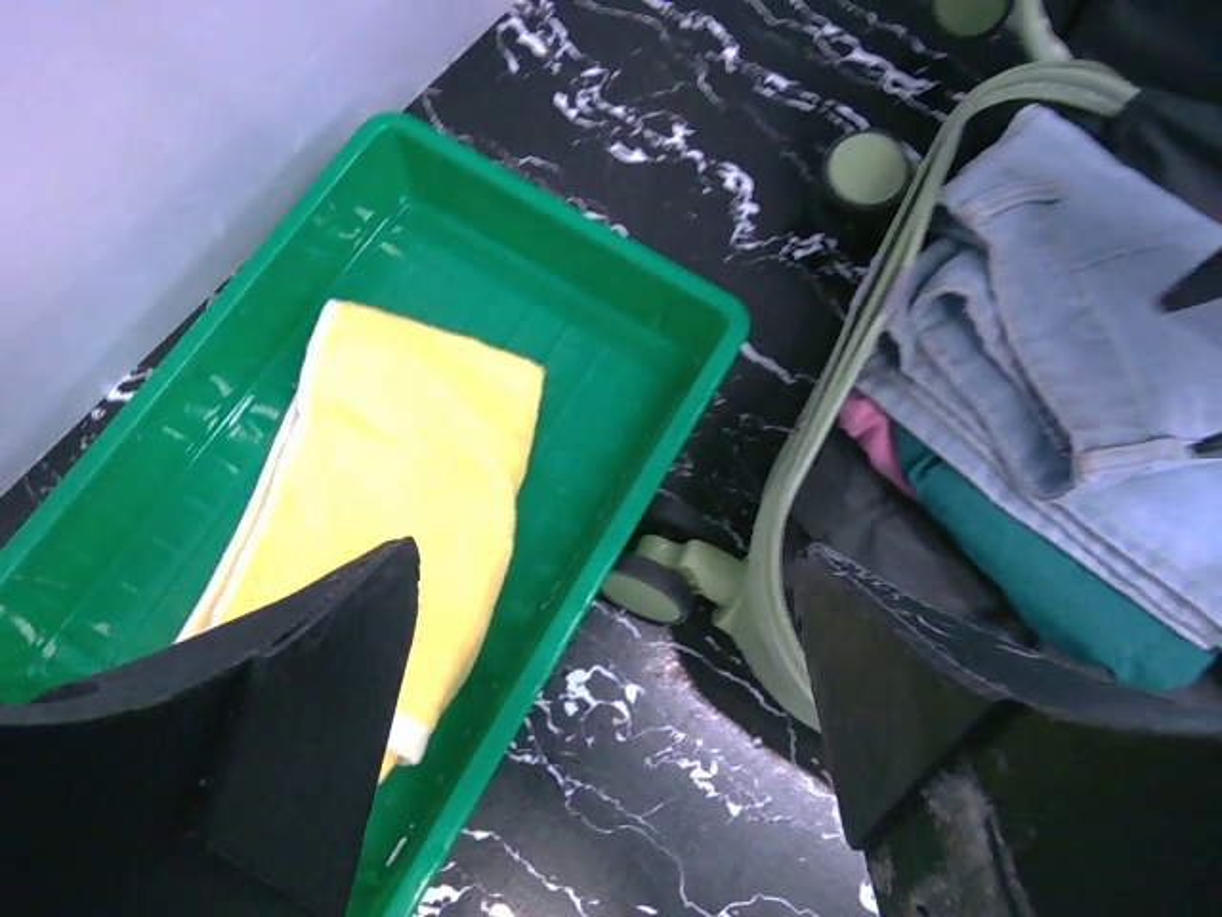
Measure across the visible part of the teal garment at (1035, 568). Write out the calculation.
Physical size ≈ 3.6 cm
Endpoints: (1010, 603), (1053, 544)
Size in pixels = √((1053 − 1010)² + (603 − 544)²) = 73 px
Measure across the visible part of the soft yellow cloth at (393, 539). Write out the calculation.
Physical size ≈ 14.5 cm
Endpoints: (261, 481), (500, 586)
Size in pixels = √((500 − 261)² + (586 − 481)²) = 261 px
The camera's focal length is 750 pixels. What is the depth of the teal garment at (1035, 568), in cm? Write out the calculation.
Depth = focal length × physical size / size in pixels = 750 × 3.6 / 73 = 37.0 cm
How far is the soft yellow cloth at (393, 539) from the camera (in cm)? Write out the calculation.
Depth = focal length × physical size / size in pixels = 750 × 14.5 / 261 = 41.7 cm
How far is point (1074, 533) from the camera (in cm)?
36.1
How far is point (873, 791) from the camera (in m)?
0.104
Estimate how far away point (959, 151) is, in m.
0.403
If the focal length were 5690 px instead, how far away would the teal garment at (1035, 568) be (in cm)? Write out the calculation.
Depth = focal length × physical size / size in pixels = 5690 × 3.6 / 73 = 280.6 cm
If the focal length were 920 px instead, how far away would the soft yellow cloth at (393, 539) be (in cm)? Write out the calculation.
Depth = focal length × physical size / size in pixels = 920 × 14.5 / 261 = 51.1 cm
